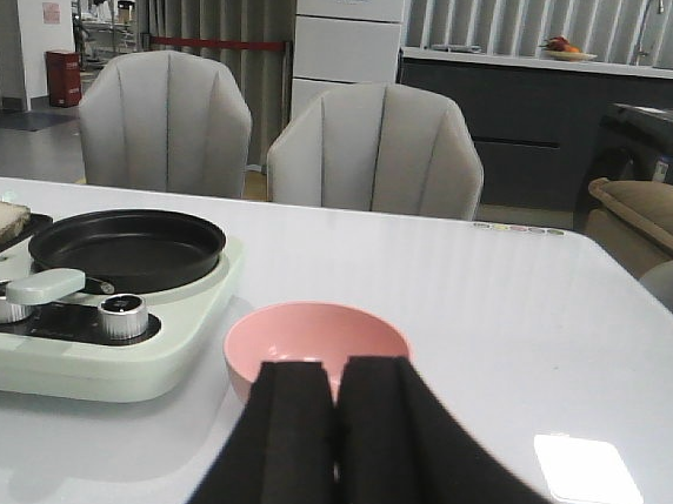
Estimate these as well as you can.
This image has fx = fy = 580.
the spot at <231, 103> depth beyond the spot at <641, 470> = 51 inches
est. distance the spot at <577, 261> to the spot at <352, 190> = 26 inches
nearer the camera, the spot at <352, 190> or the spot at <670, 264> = The spot at <670, 264>
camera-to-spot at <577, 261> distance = 31 inches
